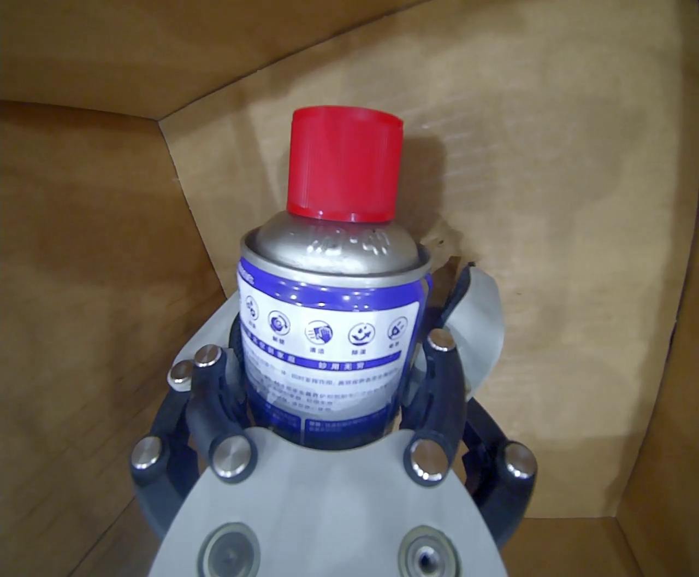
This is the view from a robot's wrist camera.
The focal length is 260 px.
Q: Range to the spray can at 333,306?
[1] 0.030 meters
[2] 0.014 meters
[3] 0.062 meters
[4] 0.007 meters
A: [3]
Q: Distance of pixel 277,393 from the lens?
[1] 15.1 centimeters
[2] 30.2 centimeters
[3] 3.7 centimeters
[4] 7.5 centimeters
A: [4]
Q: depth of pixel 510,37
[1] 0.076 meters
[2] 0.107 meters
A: [1]
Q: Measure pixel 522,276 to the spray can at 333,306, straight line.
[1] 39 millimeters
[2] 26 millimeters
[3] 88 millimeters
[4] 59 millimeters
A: [3]
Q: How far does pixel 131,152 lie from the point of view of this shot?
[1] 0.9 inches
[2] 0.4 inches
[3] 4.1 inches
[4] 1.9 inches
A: [3]
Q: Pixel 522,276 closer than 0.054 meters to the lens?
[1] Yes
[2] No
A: [2]
